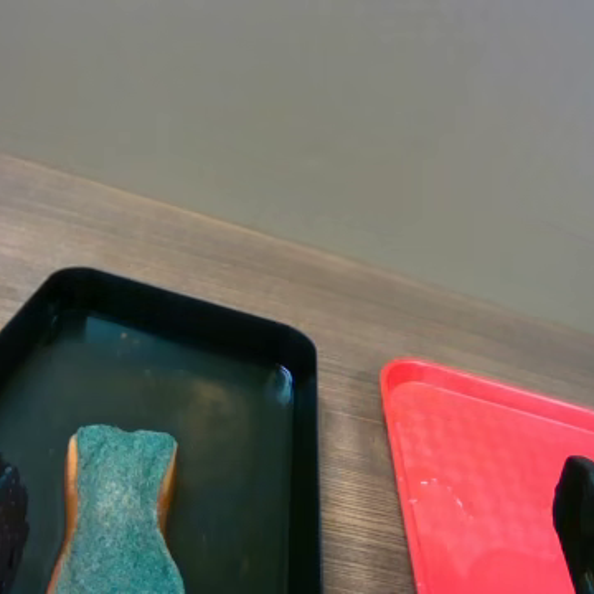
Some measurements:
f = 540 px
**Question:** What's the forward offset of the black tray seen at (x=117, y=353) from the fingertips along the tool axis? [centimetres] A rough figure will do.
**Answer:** About 23 centimetres.

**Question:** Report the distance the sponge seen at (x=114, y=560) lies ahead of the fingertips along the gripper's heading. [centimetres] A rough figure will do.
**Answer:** 8 centimetres from the fingertips.

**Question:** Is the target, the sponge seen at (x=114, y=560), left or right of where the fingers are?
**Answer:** From what I can see, left.

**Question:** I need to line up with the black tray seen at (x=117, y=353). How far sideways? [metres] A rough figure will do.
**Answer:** 0.12 metres to the left or so.

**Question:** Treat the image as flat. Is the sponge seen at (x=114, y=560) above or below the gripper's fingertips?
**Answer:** In the image, the sponge seen at (x=114, y=560) is below the gripper's fingertips.

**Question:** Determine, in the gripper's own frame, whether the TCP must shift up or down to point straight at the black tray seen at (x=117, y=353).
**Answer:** Move down.

